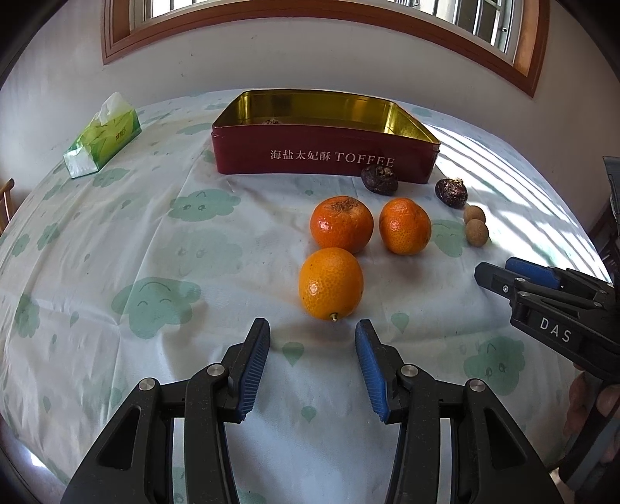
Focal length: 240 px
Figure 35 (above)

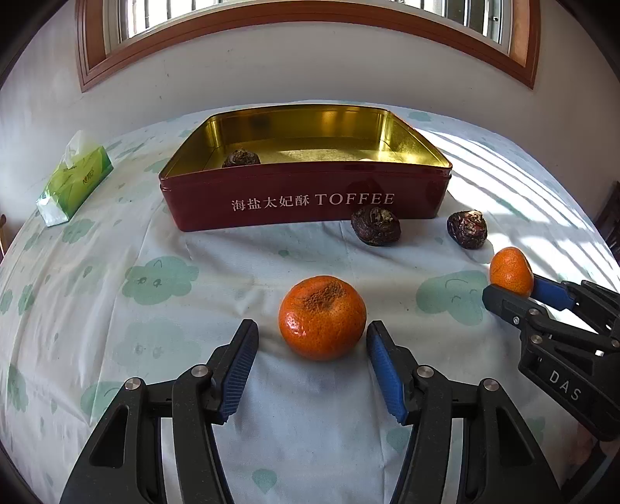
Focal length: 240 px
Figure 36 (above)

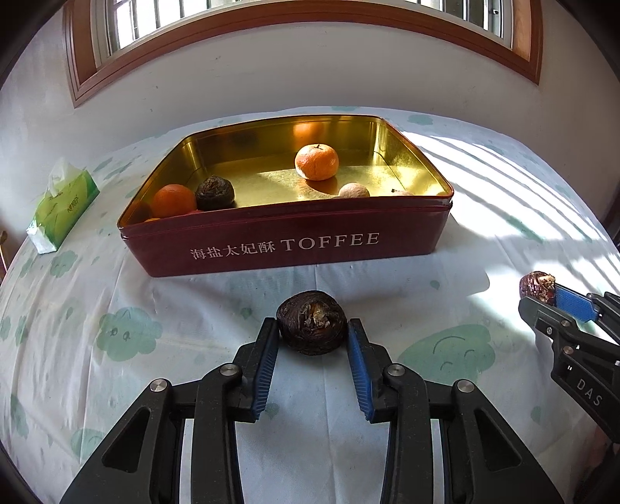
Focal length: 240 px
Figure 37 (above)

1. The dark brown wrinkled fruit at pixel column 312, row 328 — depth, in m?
~0.109 metres.
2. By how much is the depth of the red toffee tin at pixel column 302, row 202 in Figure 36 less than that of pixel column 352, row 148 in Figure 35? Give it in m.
0.035 metres.
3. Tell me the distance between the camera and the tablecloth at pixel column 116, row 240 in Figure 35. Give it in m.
~0.156 metres.
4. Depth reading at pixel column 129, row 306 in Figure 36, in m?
~0.130 metres.
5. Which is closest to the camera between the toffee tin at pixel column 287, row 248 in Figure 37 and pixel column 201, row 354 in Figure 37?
Pixel column 201, row 354 in Figure 37.
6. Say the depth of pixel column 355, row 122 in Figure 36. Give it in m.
~0.278 metres.
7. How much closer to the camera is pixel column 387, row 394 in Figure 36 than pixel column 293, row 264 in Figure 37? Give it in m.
0.079 metres.
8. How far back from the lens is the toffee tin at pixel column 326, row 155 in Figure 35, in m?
~0.208 metres.
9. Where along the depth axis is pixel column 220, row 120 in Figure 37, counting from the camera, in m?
~0.405 metres.
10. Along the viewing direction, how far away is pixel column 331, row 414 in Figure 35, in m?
~0.100 metres.
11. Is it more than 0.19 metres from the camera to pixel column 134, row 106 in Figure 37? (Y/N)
Y.
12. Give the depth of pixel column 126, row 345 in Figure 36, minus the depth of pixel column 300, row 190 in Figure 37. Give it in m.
-0.106 metres.
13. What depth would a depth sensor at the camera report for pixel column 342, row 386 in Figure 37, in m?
~0.108 metres.
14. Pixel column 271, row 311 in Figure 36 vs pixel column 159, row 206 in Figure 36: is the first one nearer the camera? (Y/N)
Y.
